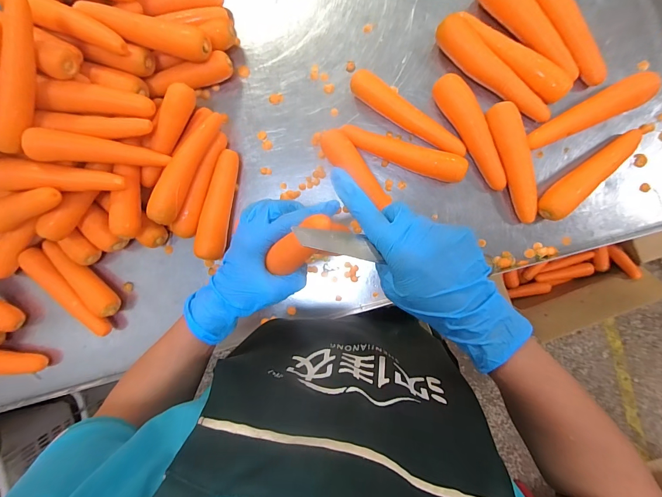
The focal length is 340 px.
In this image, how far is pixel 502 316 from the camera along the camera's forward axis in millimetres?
266

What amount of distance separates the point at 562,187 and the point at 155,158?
0.596 meters

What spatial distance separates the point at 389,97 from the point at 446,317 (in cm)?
36.3

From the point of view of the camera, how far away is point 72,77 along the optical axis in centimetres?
46.3

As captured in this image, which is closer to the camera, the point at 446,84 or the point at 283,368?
the point at 283,368

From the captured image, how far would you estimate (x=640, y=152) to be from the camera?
1.615 feet

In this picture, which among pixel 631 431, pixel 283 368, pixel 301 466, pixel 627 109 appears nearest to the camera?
pixel 301 466

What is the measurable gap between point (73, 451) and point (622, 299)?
128.6cm

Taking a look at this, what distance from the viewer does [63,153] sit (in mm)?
457

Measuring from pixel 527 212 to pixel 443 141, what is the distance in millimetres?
159

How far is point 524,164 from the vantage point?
1.551 ft

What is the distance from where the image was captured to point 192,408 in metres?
0.286

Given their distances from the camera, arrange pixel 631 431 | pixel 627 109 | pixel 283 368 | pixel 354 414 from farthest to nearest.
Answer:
pixel 631 431 → pixel 627 109 → pixel 283 368 → pixel 354 414

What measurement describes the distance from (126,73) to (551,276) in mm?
1320

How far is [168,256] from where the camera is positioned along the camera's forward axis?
0.571 m

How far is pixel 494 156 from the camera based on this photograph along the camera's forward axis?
0.479 meters

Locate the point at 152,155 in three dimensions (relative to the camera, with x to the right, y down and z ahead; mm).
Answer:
(-269, -139, 505)

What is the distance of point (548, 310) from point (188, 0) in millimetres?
1220

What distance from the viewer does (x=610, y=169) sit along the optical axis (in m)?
0.465

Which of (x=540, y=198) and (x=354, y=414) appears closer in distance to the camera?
(x=354, y=414)

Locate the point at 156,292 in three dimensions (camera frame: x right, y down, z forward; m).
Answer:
(-0.301, 0.075, 0.577)

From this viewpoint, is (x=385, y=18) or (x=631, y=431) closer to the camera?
(x=385, y=18)

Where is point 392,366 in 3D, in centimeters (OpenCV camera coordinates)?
(6.4, 12.3, 34.8)
